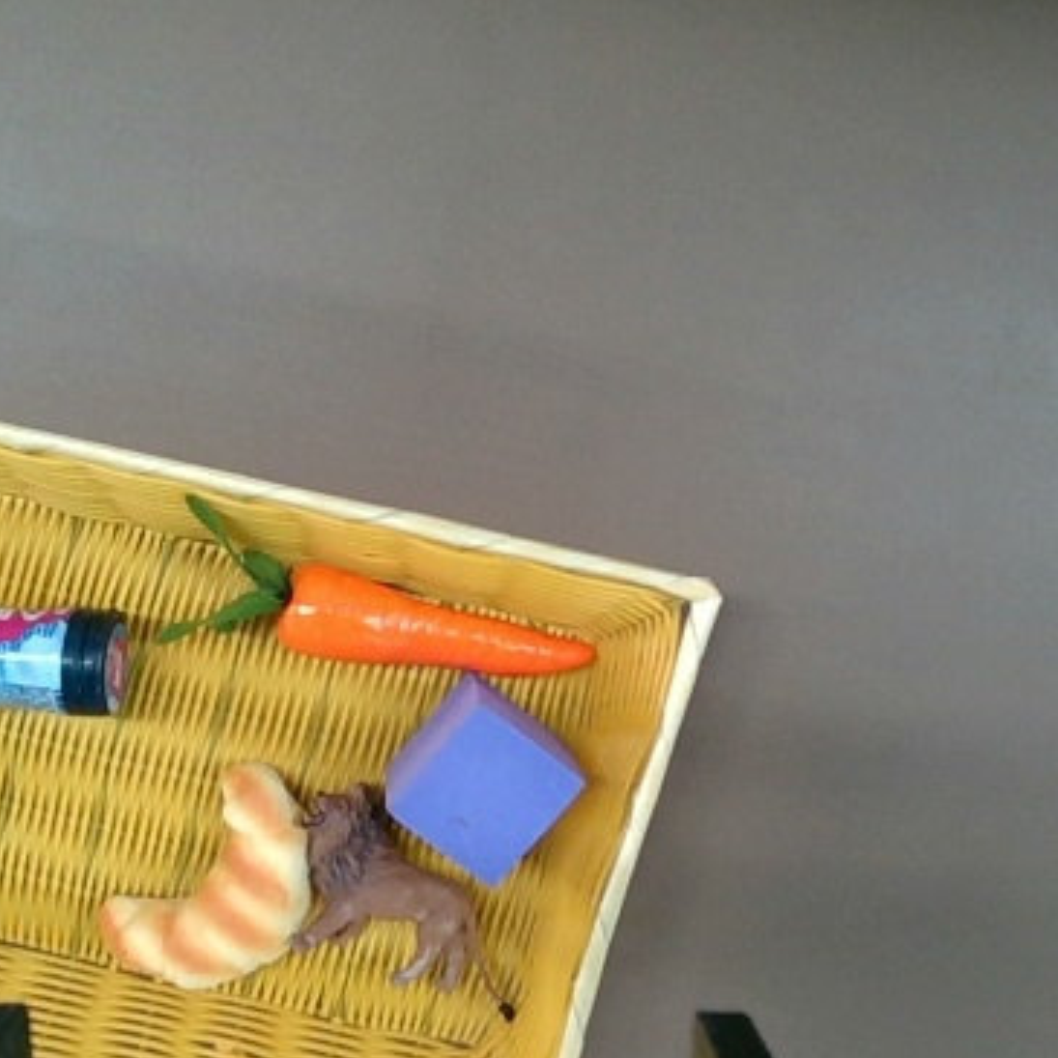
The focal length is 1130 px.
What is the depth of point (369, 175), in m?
0.50
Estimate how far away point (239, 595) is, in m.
0.51
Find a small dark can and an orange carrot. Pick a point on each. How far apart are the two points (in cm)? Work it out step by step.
Small dark can: pixel (24, 659), depth ≈ 47.2 cm
Orange carrot: pixel (340, 615), depth ≈ 48.7 cm
Difference across the image ≈ 13.3 cm
Depth difference = 48.7 - 47.2 = 1.5 cm
Total distance = sqrt(difference across the image^2 + depth difference^2) = sqrt(13.3^2 + 1.5^2) = 13.4 cm
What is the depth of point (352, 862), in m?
0.51
